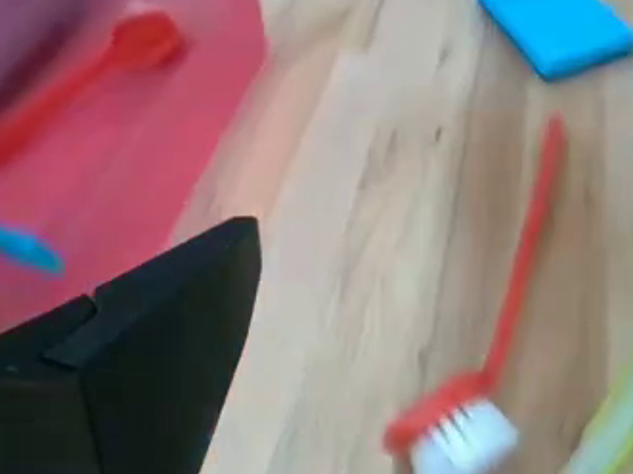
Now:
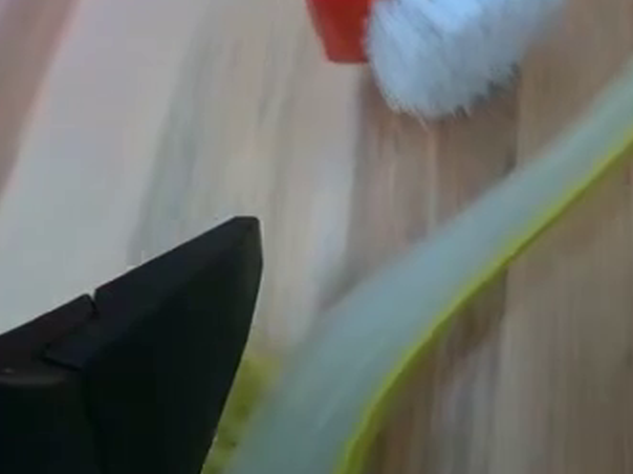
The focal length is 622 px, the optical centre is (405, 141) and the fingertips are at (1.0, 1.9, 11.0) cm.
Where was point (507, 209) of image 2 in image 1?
out of view
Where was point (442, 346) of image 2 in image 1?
out of view
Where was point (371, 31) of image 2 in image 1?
[417, 456]
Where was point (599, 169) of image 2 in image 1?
out of view
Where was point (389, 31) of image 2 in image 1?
[428, 459]
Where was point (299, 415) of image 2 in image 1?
out of view
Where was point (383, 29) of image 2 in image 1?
[425, 457]
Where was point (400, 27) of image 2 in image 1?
[434, 459]
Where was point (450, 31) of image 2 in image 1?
[460, 468]
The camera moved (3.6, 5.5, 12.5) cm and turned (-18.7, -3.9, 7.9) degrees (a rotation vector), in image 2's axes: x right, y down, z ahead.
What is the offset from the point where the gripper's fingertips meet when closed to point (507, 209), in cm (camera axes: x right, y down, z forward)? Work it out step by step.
Match in image 1: out of view, so can't triangulate
Depth by eye ≈ 12.1 cm
Right of the camera = (x − centre x) × depth / focal length = (507 − 405) × 12.1 / 622 = 2.0 cm
Down from the camera = (y − centre y) × depth / focal length = (209 − 141) × 12.1 / 622 = 1.3 cm
From the fingertips = (right, down, depth) − fingertips = (2.0, 1.3, 12.1) − (1.0, 1.9, 11.0) = (1.0, -0.6, 1.1) cm
Would the fingertips close on that exact spot? maybe
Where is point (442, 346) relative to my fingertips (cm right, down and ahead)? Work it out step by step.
Match in image 1: out of view, so can't triangulate
Depth by eye ≈ 11.8 cm
Right of the camera = (x − centre x) × depth / focal length = (442 − 405) × 11.8 / 622 = 0.7 cm
Down from the camera = (y − centre y) × depth / focal length = (346 − 141) × 11.8 / 622 = 3.9 cm
From the fingertips = (right, down, depth) − fingertips = (0.7, 3.9, 11.8) − (1.0, 1.9, 11.0) = (-0.3, 2.0, 0.8) cm
Would the fingertips close on that exact spot? no
